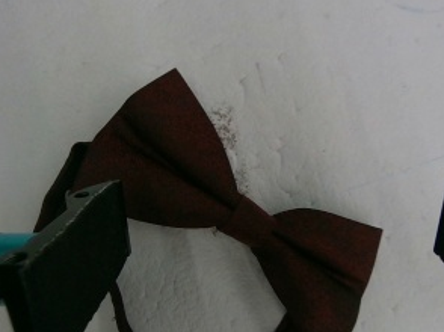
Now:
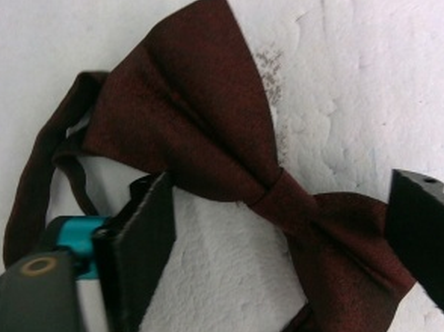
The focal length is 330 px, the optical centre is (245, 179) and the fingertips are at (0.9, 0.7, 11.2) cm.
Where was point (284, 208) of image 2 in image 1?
[249, 223]
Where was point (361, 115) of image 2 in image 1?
[304, 146]
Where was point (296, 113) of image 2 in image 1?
[251, 153]
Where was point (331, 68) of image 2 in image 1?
[273, 114]
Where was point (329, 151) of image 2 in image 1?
[283, 179]
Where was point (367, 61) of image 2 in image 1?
[301, 104]
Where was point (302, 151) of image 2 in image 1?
[261, 182]
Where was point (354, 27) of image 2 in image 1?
[285, 81]
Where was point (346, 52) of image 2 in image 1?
[283, 100]
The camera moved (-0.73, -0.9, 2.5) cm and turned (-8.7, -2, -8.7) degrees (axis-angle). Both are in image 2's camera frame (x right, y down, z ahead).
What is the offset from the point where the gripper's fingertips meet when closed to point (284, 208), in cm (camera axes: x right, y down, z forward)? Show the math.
Match in image 1: (249, 223)
Lens distortion: small
With the camera's turn undone = (249, 223) rotated by (8.7, 2, 8.7) degrees = (258, 174)
Disparity in y = 174 − 208 = -34 px
Pixels from centre = 174 − 179 = -5 px
Depth = (focal length × move down − pixels from centre × move ahead) / disparity = (330 × (-0.9) − (-5) × 2.5) / (-34) = (-297 − (-12.5)) / (-34) = -284.5 / (-34) = 8.4 cm
Right of the camera = (x − centre x) × depth / focal length = (284 − 245) × 8.4 / 330 = 1.0 cm
Down from the camera = (y − centre y) × depth / focal length = (208 − 179) × 8.4 / 330 = 0.7 cm
Offset = (right, down, depth) − fingertips = (1.0, 0.7, 8.4) − (0.9, 0.7, 11.2) = (0.1, 0.0, -2.8) cm
Between the fingers? maybe
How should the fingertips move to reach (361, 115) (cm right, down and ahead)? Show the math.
Match in image 1: (304, 146)
Lens distortion: small
With the camera's turn undone = (304, 146) rotated by (8.7, 2, 8.7) degrees = (326, 105)
Disparity in x = 326 − 361 = -35 px
Pixels from centre = 326 − 245 = 81 px
Depth = (focal length × move right − pixels from centre × move ahead) / disparity = (330 × (-0.73) − 81 × 2.5) / (-35) = (-240.9 − 202.5) / (-35) = -443.4 / (-35) = 12.7 cm
Right of the camera = (x − centre x) × depth / focal length = (361 − 245) × 12.7 / 330 = 4.5 cm
Down from the camera = (y − centre y) × depth / focal length = (115 − 179) × 12.7 / 330 = -2.5 cm
Offset = (right, down, depth) − fingertips = (4.5, -2.5, 12.7) − (0.9, 0.7, 11.2) = (3.6, -3.2, 1.5) cm
Between the fingers? no
